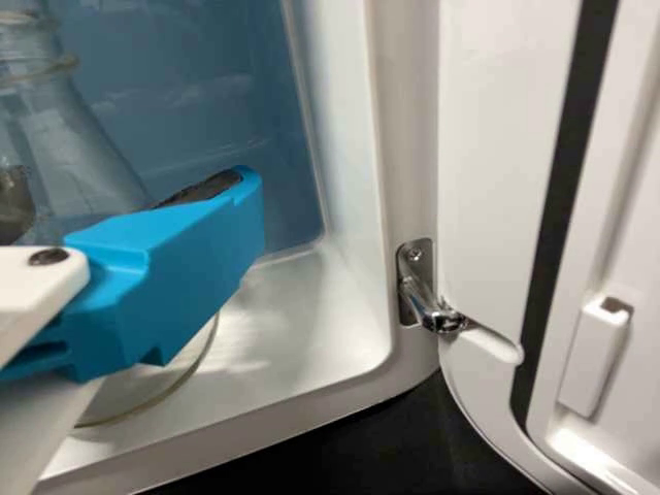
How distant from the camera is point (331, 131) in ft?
0.523

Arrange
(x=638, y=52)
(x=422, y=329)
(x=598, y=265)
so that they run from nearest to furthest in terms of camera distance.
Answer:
(x=638, y=52) → (x=598, y=265) → (x=422, y=329)

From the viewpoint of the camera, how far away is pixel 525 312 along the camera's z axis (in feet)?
0.372

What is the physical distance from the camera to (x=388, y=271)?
0.143 metres

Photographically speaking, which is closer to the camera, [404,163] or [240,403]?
[404,163]

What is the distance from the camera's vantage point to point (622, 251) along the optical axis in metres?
0.092

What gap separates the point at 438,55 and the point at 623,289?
0.064 meters

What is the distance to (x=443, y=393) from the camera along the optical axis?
0.569 feet

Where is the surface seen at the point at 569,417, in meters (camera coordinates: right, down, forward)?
(0.067, 0.046, 0.125)

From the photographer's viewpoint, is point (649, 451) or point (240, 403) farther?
point (240, 403)

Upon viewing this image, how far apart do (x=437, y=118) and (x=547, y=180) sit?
0.030 metres

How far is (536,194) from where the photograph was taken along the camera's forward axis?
95 mm

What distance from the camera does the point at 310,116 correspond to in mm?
183

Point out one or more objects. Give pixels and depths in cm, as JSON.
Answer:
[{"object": "metal hinge", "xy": [425, 299], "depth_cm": 14.1}]

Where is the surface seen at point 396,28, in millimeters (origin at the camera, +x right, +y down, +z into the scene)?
(16, -49, 100)

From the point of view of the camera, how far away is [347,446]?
0.556ft

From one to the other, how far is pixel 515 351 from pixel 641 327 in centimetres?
3.4
